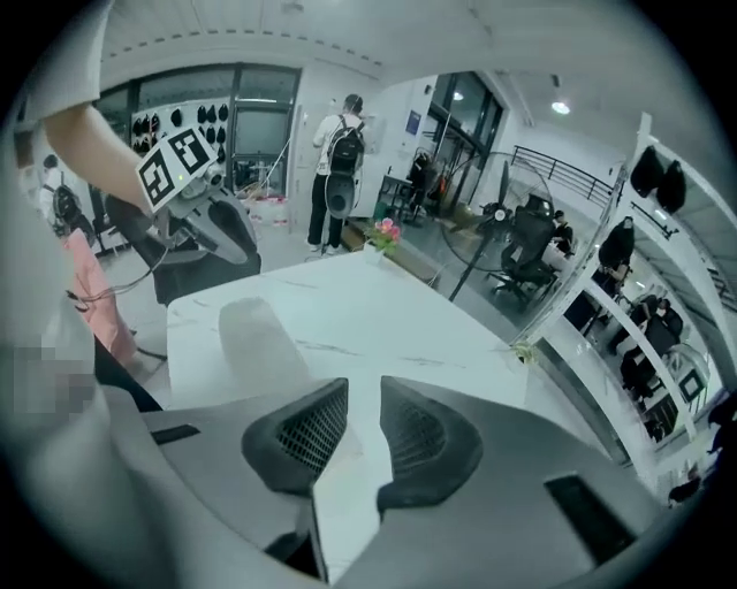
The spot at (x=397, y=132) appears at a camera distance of 2.42 metres.
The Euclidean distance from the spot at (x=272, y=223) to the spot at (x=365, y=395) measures 2.66 metres.
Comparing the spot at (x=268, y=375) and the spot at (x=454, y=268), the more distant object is the spot at (x=454, y=268).
